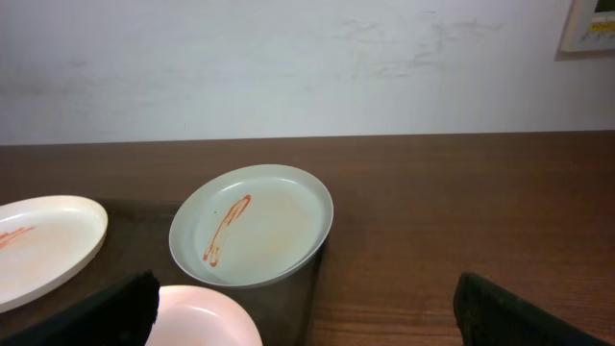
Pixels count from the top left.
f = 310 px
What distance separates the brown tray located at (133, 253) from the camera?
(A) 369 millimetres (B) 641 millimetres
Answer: A
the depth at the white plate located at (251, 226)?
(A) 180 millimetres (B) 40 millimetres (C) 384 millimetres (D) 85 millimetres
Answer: C
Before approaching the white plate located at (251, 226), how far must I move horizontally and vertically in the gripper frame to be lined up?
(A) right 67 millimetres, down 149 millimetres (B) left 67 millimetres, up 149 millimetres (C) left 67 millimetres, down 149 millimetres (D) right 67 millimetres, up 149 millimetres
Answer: C
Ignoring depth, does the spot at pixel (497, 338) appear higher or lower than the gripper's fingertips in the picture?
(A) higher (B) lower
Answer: B
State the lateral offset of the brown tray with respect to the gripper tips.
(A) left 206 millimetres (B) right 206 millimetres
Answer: A
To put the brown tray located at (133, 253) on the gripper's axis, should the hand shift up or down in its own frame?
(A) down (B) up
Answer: A
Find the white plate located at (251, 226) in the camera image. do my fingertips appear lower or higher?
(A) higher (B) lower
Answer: B
